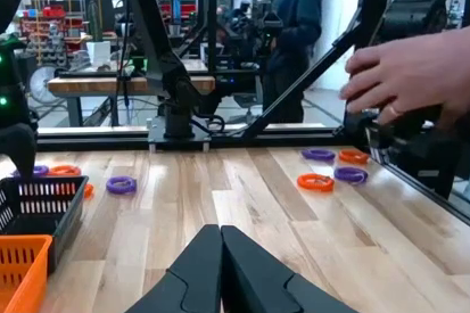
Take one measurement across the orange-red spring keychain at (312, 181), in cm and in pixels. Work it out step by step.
Real size ~ 5.6 cm
Endpoints: (297, 178), (333, 185)
Apparent size = sqrt((333 - 297)**2 + (185 - 178)**2) = 37 px
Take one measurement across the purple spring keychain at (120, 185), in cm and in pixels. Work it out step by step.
Real size ~ 4.4 cm
Endpoints: (107, 185), (135, 185)
Apparent size = 135 - 107 = 28 px
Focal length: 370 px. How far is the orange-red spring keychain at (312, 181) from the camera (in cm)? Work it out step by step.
Distance = focal length * real size / apparent size = 370 * 5.6 / 37 = 56.0 cm
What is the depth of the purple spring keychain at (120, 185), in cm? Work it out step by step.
Distance = focal length * real size / apparent size = 370 * 4.4 / 28 = 58.1 cm
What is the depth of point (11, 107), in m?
0.486
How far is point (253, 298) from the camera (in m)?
0.071
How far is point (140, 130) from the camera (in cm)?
81.1
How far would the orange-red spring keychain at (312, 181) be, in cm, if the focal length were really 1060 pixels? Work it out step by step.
Distance = focal length * real size / apparent size = 1060 * 5.6 / 37 = 160.4 cm
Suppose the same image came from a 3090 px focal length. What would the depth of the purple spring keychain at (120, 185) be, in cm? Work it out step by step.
Distance = focal length * real size / apparent size = 3090 * 4.4 / 28 = 485.6 cm
